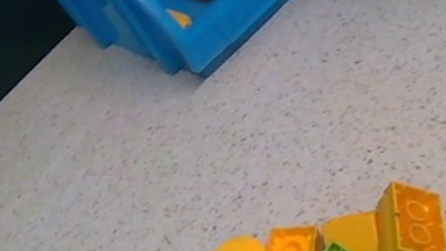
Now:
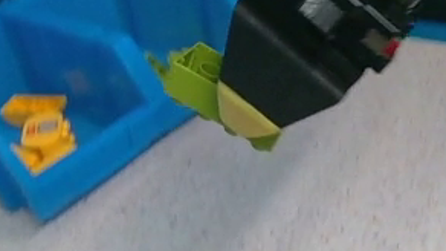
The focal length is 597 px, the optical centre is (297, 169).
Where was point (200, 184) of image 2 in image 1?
[348, 17]
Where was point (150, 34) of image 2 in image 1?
out of view
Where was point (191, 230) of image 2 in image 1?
[344, 62]
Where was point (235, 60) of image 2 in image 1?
moved
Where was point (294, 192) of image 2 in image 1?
out of view
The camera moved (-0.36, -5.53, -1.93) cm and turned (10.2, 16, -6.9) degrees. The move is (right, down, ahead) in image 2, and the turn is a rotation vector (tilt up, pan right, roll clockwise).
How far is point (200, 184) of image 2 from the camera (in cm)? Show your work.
Same point in image 1: (348, 17)
Lens distortion: small
Without the rotation = (348, 17) rotated by (-10.2, -16, 6.9) degrees = (192, 123)
Shift in y = 123 - 184 = -61 px
Pixels from centre = 123 - 169 = -46 px
Depth = (focal length * move down - pixels from centre * move ahead) / shift = (597 * (-5.53) - (-46) * (-1.93)) / (-61) = (-3301.41 - 88.78) / (-61) = -3390.19 / (-61) = 55.6 cm
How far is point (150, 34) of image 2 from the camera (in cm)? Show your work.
Same point in image 1: out of view, so can't triangulate
Depth by eye ~ 75.8 cm
